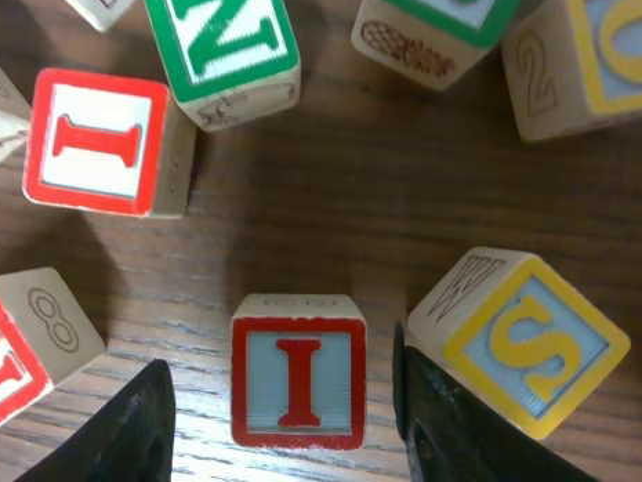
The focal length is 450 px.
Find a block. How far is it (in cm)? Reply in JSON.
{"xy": [3, 343], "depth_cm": 10.2}
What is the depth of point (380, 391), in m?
0.127
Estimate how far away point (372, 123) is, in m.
0.127
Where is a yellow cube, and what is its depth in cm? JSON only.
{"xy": [606, 62], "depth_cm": 9.4}
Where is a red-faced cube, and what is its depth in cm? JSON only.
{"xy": [109, 152], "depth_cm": 10.0}
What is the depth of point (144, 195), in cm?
10.0
